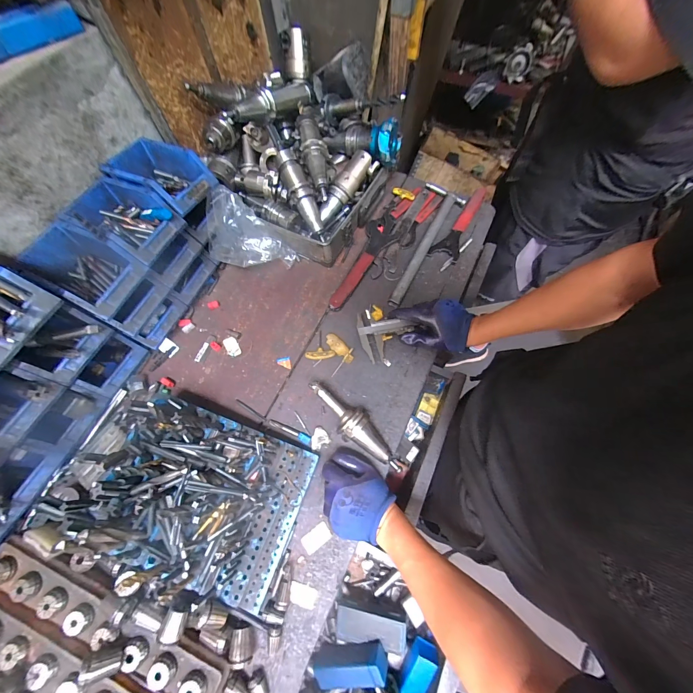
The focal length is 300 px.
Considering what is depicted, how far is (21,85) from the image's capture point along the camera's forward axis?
387mm

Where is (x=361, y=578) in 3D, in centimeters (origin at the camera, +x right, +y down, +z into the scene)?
(2.8, 44.3, 57.0)

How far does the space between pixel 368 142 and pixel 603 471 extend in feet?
2.197

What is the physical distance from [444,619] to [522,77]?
5.211ft

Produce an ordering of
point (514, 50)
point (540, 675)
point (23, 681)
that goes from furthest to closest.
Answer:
point (514, 50) > point (23, 681) > point (540, 675)

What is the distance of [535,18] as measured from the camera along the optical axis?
1.127 m

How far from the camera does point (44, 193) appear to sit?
1.492 feet

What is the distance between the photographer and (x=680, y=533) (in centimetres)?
16.2

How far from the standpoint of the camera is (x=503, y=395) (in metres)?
0.370

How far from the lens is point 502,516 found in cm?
33.5

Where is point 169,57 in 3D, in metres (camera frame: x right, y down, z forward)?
(-0.304, -0.496, 0.514)

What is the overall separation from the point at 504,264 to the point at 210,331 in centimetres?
75.5

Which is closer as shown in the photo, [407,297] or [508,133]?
[407,297]

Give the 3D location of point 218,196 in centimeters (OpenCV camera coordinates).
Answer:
(-24.2, -28.4, 56.6)

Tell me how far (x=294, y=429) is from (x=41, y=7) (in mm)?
676

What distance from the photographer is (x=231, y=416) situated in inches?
21.54

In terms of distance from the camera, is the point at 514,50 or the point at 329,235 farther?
the point at 514,50

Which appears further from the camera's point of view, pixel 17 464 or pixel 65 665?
pixel 17 464

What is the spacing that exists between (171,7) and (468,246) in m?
0.675

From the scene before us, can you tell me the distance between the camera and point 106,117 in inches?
19.08

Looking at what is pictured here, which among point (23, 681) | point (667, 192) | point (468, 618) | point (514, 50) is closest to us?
point (468, 618)

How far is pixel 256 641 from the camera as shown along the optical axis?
432 mm

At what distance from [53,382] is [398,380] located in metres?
0.547
